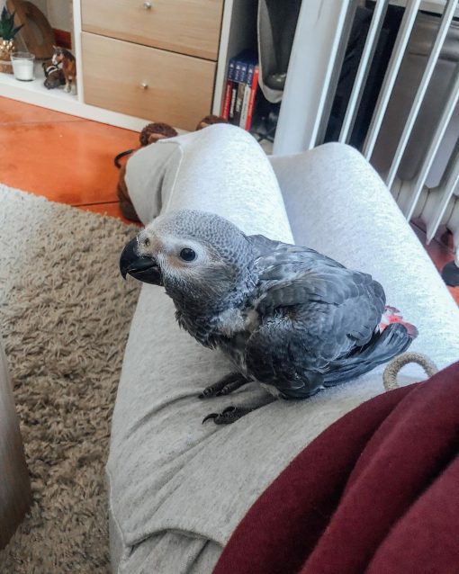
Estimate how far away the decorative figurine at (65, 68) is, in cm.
207.2
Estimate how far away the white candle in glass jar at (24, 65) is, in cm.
210.4
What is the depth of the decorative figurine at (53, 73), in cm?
209.8
